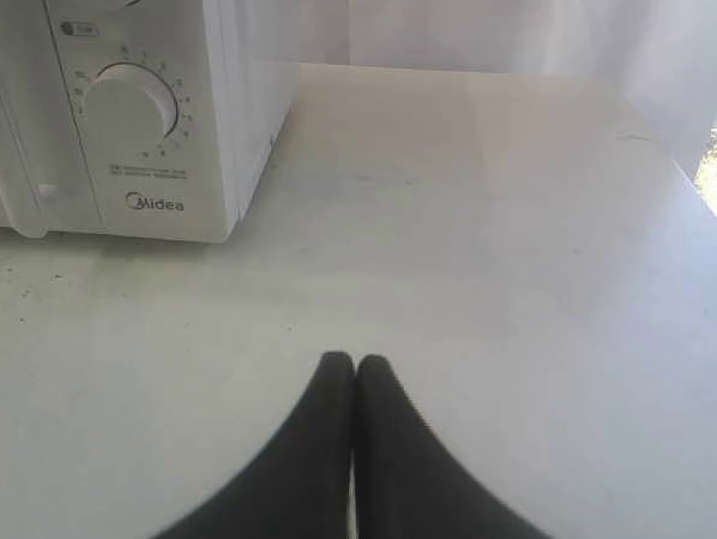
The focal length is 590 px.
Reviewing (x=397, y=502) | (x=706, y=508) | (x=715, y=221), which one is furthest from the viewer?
(x=715, y=221)

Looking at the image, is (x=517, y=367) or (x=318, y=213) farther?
(x=318, y=213)

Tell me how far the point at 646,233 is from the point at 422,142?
0.669 ft

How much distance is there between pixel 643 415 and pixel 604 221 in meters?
0.175

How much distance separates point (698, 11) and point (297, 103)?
1.419 feet

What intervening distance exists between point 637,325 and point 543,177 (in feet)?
0.570

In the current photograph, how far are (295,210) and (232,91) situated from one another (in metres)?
0.108

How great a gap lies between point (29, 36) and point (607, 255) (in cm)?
36.3

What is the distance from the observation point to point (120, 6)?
10.93 inches

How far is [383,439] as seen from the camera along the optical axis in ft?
0.279

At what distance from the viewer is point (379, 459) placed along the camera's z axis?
0.266ft

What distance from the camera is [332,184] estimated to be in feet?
1.547

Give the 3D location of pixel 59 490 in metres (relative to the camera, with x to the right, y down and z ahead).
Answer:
(-0.130, 0.096, 0.265)

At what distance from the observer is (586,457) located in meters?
0.277

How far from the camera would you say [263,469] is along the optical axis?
0.076m

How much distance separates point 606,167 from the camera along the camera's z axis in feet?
1.620

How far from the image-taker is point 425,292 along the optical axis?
0.367 metres

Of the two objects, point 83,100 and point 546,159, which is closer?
point 83,100

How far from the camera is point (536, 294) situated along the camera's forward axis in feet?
1.202

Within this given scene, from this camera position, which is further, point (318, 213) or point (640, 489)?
point (318, 213)

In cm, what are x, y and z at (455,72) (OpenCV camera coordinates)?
(11.1, -22.5, 66.9)

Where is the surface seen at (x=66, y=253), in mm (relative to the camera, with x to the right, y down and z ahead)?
(-194, -11, 395)

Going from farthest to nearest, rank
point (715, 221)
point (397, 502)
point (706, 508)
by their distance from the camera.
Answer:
point (715, 221) → point (706, 508) → point (397, 502)
